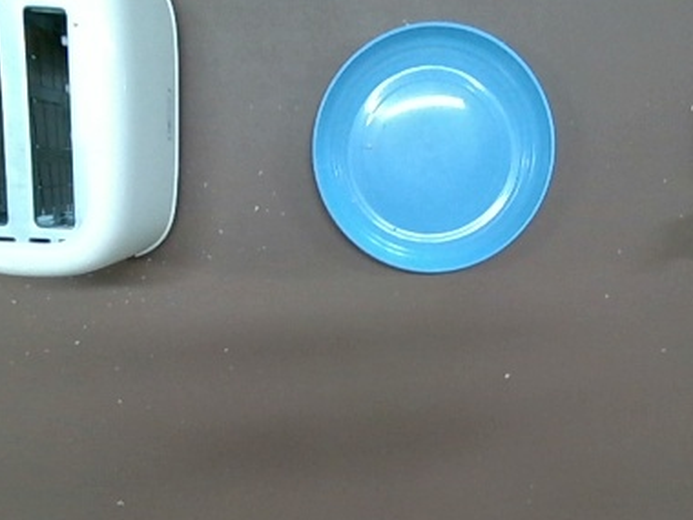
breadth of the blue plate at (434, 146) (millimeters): 199
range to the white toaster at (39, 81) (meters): 0.435
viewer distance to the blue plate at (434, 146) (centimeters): 59.3
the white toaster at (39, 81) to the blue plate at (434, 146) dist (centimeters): 30.5
